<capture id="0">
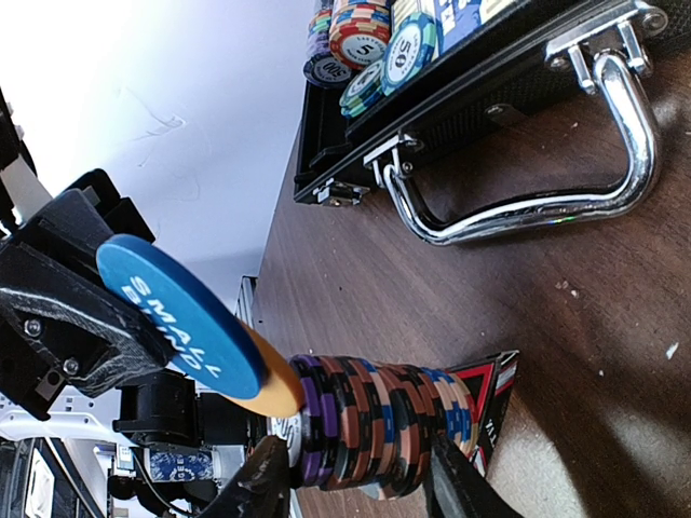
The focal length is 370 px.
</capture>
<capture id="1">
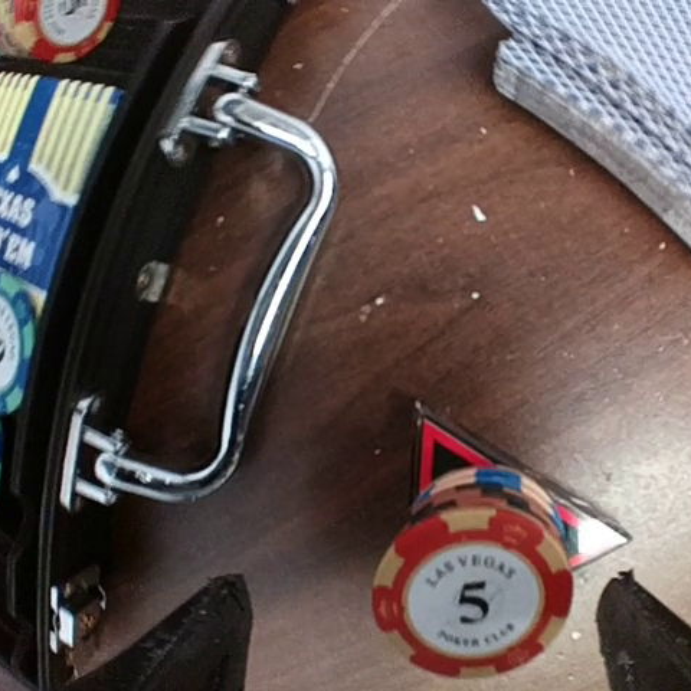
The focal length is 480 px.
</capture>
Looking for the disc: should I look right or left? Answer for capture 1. right
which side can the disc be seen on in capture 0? left
